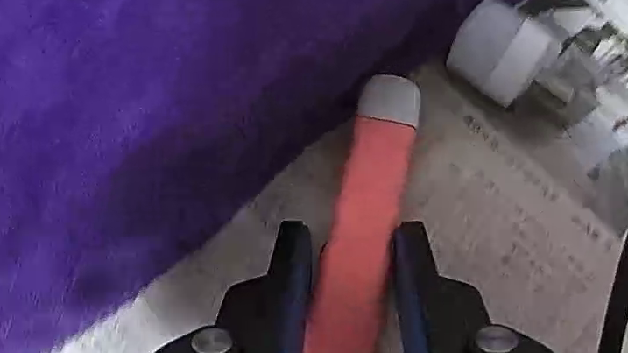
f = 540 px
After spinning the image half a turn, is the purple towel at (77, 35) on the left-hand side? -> no
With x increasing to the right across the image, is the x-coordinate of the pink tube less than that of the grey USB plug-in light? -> yes
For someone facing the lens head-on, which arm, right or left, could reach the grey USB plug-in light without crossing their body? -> left
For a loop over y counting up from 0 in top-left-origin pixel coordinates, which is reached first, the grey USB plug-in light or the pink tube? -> the grey USB plug-in light
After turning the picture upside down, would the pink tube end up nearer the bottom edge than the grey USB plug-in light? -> no
